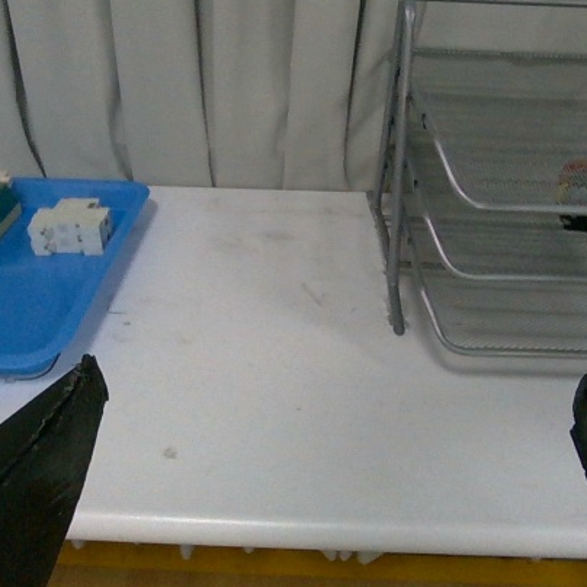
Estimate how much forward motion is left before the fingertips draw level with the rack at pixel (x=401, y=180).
411 millimetres along the approach axis.
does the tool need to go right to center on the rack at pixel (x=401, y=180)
yes
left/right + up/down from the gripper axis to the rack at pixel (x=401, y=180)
It's 105 millimetres right and 143 millimetres down.
